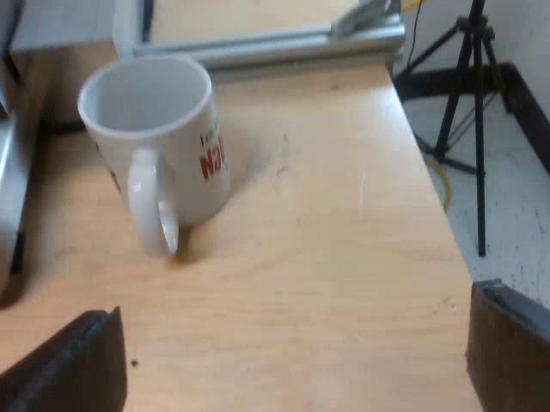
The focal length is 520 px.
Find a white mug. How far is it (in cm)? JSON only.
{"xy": [159, 146], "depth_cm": 30.3}
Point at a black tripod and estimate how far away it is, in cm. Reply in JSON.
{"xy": [479, 112], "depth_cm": 110.4}
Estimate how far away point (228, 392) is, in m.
0.295
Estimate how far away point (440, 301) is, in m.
0.324
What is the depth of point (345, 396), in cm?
29.0
